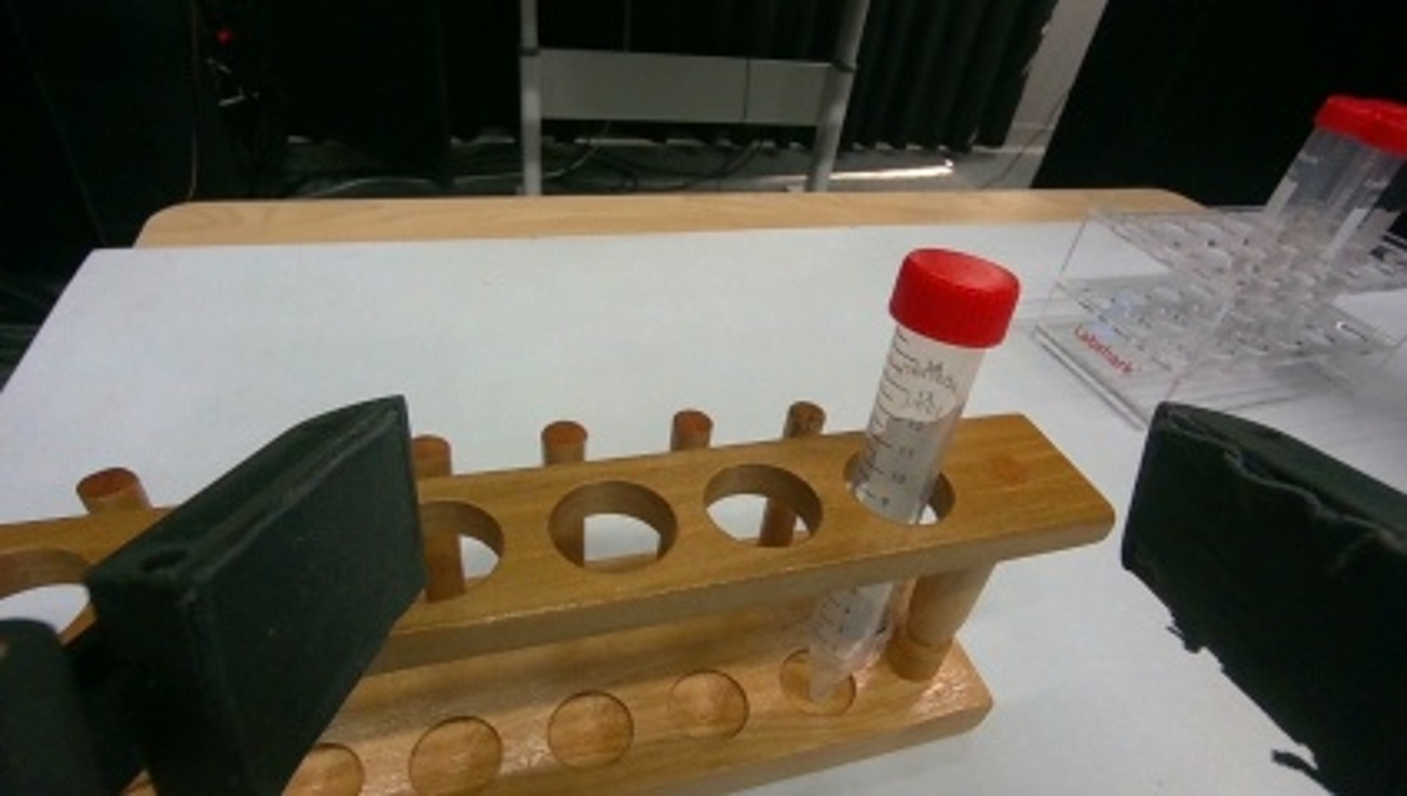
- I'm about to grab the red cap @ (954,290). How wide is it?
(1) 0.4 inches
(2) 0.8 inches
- 2
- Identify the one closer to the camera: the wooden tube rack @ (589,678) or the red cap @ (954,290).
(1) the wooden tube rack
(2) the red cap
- 2
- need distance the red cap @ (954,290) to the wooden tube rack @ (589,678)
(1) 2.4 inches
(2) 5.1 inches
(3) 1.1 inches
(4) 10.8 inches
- 2
